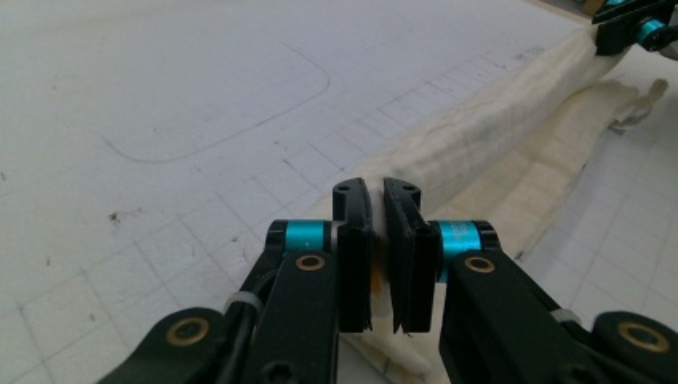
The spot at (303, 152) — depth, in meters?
0.191
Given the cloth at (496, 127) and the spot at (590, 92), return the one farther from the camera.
spot at (590, 92)
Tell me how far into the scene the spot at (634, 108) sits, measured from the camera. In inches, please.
9.9
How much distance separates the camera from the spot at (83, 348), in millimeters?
115
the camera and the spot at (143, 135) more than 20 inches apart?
no
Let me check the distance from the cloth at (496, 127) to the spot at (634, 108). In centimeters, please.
16.5
